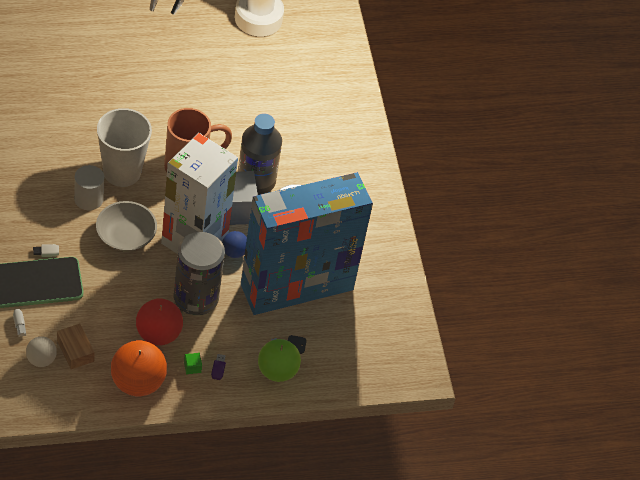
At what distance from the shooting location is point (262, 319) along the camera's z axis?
2783 mm

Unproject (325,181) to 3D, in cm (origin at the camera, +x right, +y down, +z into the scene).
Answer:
(0.8, -8.2, 267.5)

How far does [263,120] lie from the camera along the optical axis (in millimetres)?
2824

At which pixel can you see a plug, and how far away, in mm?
[218,367], 2717 mm

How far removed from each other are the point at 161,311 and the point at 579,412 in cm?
133.7

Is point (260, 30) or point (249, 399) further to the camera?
point (260, 30)

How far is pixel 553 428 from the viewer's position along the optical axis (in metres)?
3.759

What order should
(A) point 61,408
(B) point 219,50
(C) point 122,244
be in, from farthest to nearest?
1. (B) point 219,50
2. (C) point 122,244
3. (A) point 61,408

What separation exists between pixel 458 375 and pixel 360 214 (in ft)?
3.919

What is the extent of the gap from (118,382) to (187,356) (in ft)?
0.373

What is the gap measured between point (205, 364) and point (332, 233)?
0.860 ft

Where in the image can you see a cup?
[123,145]

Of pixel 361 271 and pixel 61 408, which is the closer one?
pixel 61 408

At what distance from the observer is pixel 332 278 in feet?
9.130

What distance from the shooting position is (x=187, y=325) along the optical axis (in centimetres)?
276.2

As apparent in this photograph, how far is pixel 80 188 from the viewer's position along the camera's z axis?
2826 millimetres

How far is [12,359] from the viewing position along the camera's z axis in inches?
106.09

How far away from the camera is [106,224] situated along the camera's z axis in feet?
9.318

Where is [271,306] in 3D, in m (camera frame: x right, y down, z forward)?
(-0.070, 0.096, 2.783)
